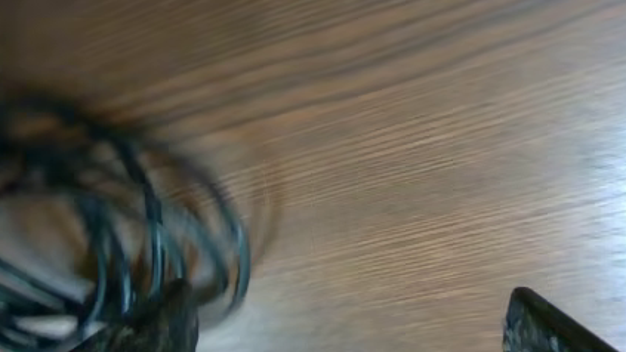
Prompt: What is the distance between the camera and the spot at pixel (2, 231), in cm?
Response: That's 26.5 centimetres.

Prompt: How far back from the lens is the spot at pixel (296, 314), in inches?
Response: Roughly 9.7 inches from the viewpoint.

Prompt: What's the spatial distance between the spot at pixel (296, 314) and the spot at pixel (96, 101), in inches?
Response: Around 5.4 inches, point to point.

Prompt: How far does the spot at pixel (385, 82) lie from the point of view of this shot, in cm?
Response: Roughly 18.4 centimetres from the viewpoint.

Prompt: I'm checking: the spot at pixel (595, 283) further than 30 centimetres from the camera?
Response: no

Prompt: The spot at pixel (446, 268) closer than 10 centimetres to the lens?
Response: no

